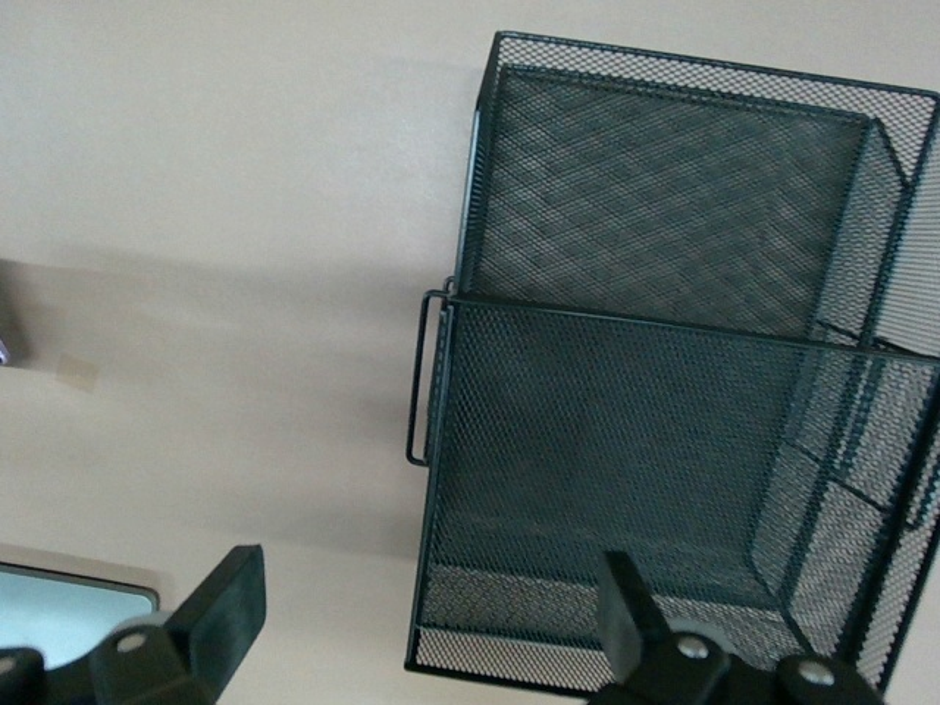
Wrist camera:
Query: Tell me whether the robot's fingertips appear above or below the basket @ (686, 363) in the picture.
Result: below
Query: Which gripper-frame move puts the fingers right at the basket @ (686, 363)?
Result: right: 16.5 centimetres, up: 2.5 centimetres and forward: 24.5 centimetres
